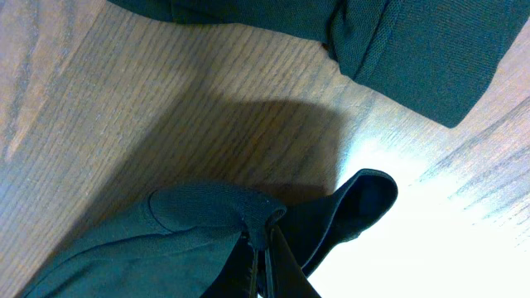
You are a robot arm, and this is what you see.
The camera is 0.168m above the table.
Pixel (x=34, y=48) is 0.000m above the table.
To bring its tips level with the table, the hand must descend 0.085m.
